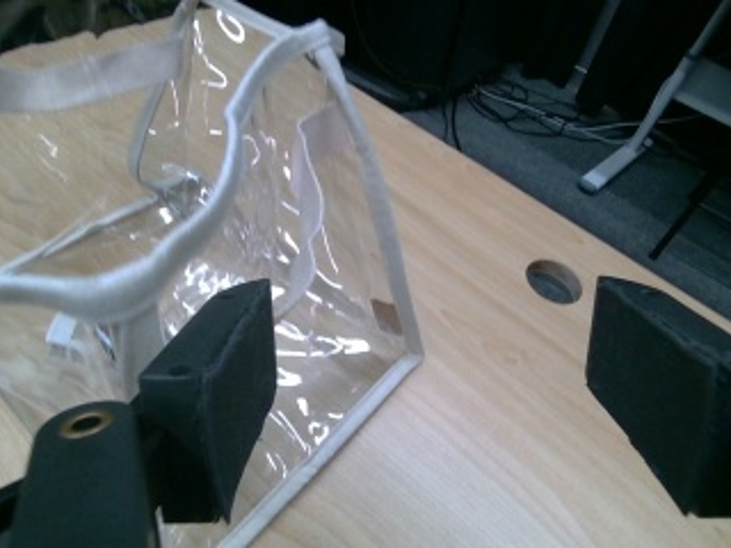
The z-distance from the camera to pixel (318, 416) is 30.4 cm.
The straight-line distance between pixel (172, 179) and pixel (213, 53) is 10.1 cm.
The camera sees pixel (464, 325) at a depth of 36.6 cm.
In camera coordinates, pixel (213, 53) has a depth of 35.5 cm.
Between pixel (649, 144) and pixel (343, 124), the object deeper in the scene is pixel (649, 144).
Relative to the camera, pixel (462, 434) sits at a depth of 31.0 cm.
